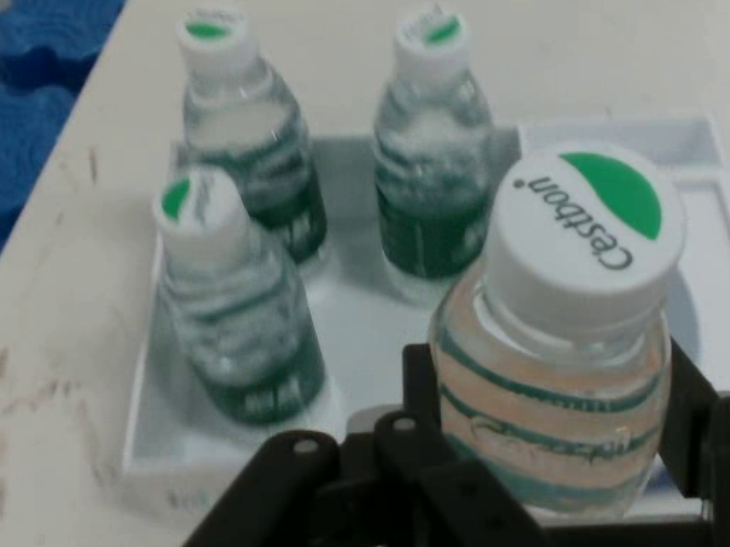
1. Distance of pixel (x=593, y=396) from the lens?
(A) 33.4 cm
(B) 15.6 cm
B
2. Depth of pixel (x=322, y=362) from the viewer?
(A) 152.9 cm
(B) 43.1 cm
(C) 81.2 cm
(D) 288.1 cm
B
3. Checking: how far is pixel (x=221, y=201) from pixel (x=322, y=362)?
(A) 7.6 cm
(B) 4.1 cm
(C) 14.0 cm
C
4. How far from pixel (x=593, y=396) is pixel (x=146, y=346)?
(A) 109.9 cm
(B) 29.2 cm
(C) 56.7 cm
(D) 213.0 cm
B
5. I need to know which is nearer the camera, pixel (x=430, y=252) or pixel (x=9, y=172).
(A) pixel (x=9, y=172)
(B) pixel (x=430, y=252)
B
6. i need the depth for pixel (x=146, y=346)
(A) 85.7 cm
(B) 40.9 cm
B
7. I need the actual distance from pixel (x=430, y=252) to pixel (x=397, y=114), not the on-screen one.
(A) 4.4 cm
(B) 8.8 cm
B
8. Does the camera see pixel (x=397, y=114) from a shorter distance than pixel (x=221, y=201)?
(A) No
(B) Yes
A
